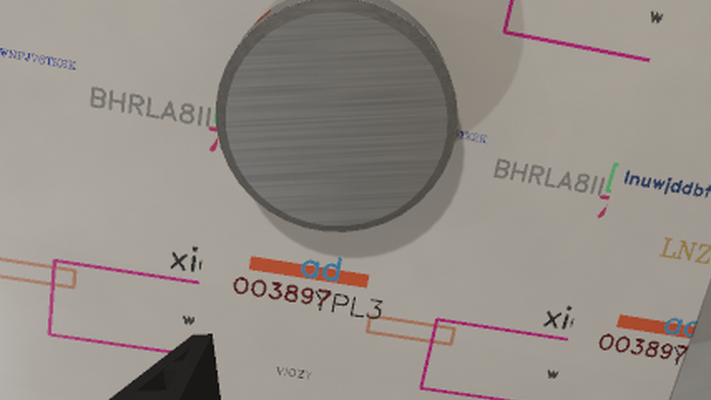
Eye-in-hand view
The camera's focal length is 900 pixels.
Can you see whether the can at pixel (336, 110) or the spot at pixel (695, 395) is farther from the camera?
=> Comparing the spot at pixel (695, 395) and the can at pixel (336, 110), the more distant object is the spot at pixel (695, 395).
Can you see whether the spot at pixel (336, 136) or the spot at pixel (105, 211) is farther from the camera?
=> Comparing the spot at pixel (105, 211) and the spot at pixel (336, 136), the more distant object is the spot at pixel (105, 211).
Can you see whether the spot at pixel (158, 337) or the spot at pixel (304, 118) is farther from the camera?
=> Comparing the spot at pixel (304, 118) and the spot at pixel (158, 337), the more distant object is the spot at pixel (158, 337).
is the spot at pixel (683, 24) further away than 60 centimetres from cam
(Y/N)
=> N.
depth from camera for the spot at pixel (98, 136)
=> From the look of it, the spot at pixel (98, 136) is 35.3 centimetres from the camera.
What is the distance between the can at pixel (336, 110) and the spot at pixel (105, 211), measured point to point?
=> The Euclidean distance from the can at pixel (336, 110) to the spot at pixel (105, 211) measures 11.1 centimetres.
